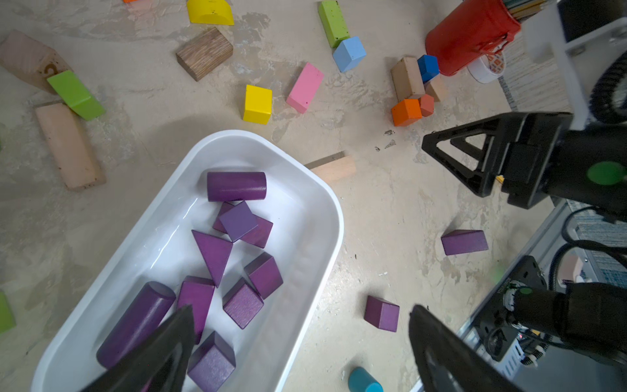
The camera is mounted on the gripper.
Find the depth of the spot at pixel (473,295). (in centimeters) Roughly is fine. Roughly 36 cm.
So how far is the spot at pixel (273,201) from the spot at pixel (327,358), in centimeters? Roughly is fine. Roughly 19 cm.
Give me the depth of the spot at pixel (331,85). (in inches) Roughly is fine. Roughly 13 in.
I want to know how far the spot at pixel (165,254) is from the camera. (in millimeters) Roughly 220 mm.
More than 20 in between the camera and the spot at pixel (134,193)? No.
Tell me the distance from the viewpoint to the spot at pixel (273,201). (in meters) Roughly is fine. Roughly 0.27 m.
